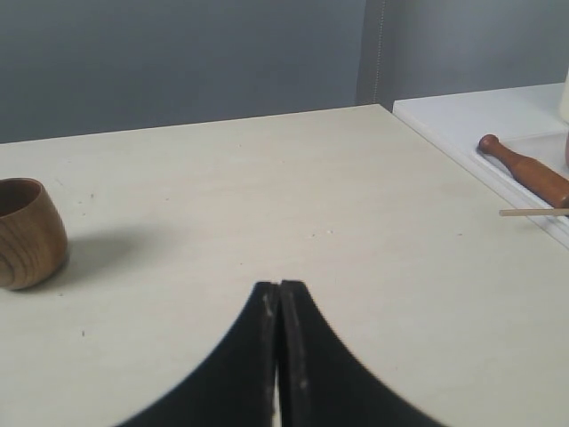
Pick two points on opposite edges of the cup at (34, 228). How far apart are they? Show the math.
True span ≈ 8.8 cm
Edges: (34, 180), (34, 285)
Span in the image = 285 − 180 = 105 px
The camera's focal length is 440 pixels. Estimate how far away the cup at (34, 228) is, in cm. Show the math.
Depth = focal length × true span ÷ span in the image = 440 × 8.8 ÷ 105 = 36.9 cm
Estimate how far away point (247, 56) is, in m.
0.897
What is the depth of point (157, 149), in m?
0.591
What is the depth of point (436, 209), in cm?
46.8
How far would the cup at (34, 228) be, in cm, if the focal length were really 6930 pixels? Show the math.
Depth = focal length × true span ÷ span in the image = 6930 × 8.8 ÷ 105 = 580.8 cm
